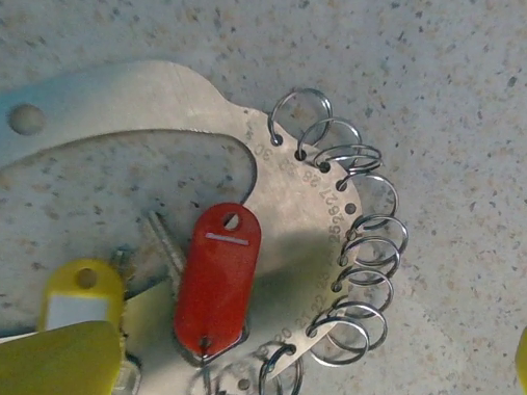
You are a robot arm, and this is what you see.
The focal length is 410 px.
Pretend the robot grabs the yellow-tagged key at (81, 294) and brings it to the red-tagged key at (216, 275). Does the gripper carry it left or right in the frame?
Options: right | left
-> right
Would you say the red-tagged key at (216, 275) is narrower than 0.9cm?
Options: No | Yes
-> No
